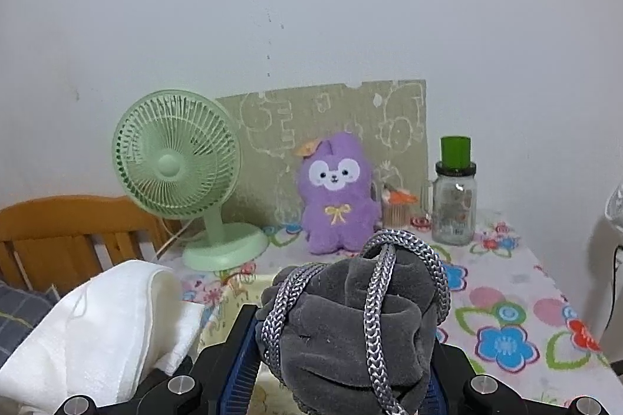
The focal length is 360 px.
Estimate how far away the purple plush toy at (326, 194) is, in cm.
64.9
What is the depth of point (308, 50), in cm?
63.7
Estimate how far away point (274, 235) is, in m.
0.732
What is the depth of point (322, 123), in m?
0.695
